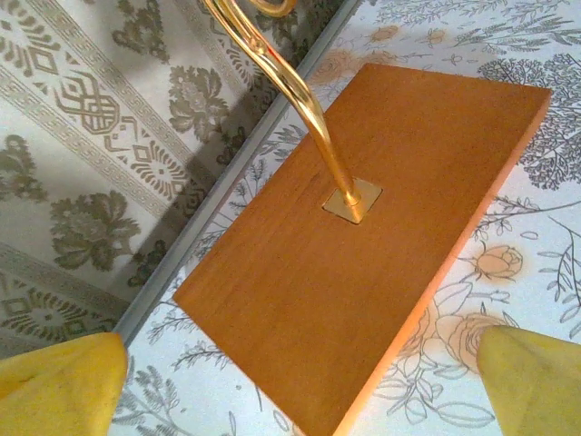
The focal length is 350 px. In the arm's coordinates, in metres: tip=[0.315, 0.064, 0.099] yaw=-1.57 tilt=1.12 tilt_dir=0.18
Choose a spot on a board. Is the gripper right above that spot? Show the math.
Board: pixel (390, 245)
Where the gripper would land: (355, 393)
Error right in the picture ≈ 0.025 m
Error up in the picture ≈ 0.064 m
Picture right, in the arm's axes = (cos(yaw), sin(yaw)) = (cos(-1.57), sin(-1.57)) = (0.001, -1.000)
Picture up, in the arm's axes = (-sin(yaw), cos(yaw)) = (1.000, 0.001)
Move = error right × picture right + error up × picture up = 0.025 × (0.001, -1.000) + 0.064 × (1.000, 0.001) = (0.064, -0.025) m
New position = tip + move = (0.315, 0.064) + (0.064, -0.025) = (0.379, 0.039) m
Length of the move = √(0.064² + (-0.025)²) = 0.069 m
Lined up (within 0.02 m)? 0.069 ≥ 0.02, so no
